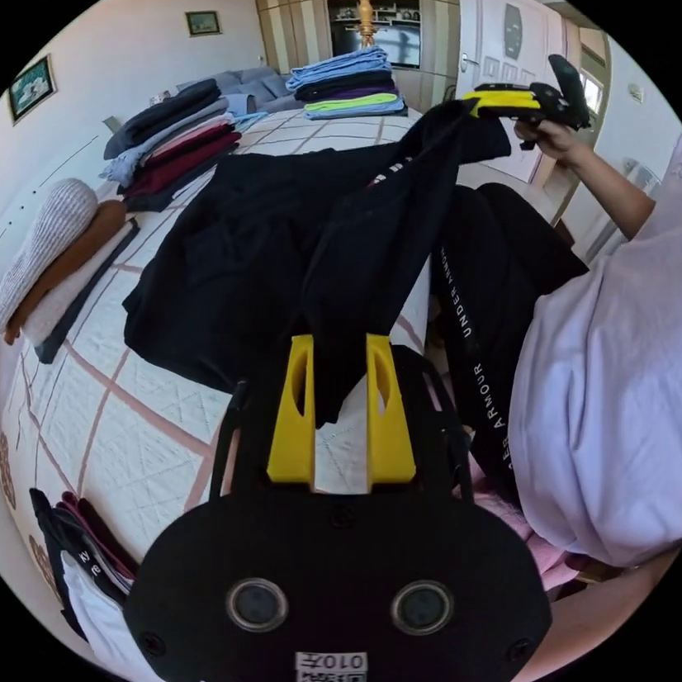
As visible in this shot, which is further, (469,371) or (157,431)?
(469,371)

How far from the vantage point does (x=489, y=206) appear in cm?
42.4

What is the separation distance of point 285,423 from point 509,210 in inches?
25.55

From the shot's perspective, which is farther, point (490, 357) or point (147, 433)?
point (490, 357)

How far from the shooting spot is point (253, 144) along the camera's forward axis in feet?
2.09

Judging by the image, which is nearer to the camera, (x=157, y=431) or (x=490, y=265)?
(x=157, y=431)

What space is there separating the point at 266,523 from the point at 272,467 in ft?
0.07

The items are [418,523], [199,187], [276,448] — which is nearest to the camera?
[418,523]

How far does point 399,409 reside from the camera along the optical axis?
0.268 ft

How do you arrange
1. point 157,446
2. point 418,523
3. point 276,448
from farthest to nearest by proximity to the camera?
point 157,446 > point 276,448 > point 418,523

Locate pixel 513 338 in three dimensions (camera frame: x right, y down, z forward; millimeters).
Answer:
(269, -4, 305)

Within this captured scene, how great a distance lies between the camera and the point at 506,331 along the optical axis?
1.033ft

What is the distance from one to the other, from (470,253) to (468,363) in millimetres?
218

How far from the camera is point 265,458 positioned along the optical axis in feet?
0.21

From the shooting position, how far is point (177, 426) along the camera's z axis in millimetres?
206

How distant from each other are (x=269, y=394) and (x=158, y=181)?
74.5 cm

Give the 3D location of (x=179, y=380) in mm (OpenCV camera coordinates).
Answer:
(-191, 47, 232)

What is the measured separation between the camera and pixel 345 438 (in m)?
0.20

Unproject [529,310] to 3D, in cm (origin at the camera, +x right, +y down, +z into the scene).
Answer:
(31.5, -5.1, 31.0)

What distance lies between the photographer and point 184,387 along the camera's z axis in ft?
0.75

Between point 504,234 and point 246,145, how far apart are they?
90.6 cm

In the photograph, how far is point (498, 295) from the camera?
34.3 cm

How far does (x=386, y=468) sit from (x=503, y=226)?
0.56m
